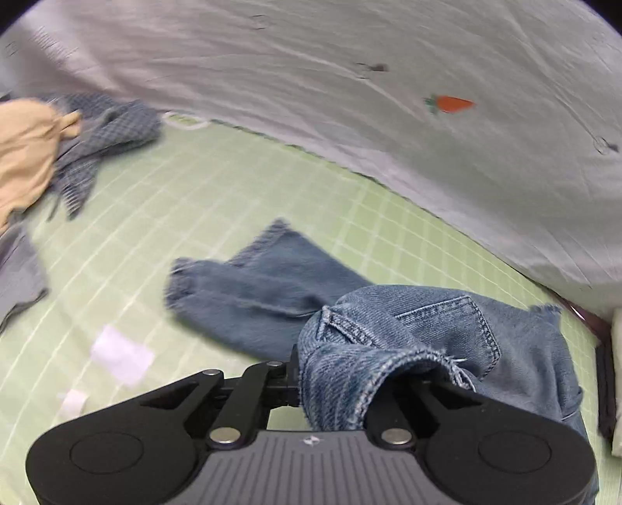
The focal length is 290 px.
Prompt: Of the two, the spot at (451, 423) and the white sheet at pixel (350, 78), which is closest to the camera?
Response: It looks like the spot at (451, 423) is nearer.

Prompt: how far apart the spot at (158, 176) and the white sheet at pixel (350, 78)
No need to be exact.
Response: ~327mm

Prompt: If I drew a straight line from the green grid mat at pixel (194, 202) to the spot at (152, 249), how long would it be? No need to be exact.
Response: Estimated: 87mm.

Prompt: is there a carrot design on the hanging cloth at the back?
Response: yes, there is

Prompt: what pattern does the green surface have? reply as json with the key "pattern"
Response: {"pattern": "grid"}

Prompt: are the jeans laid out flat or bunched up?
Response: bunched up

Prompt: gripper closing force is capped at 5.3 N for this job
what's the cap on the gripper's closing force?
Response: the closing force is capped at 5.3 N.

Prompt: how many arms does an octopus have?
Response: an octopus has eight arms.

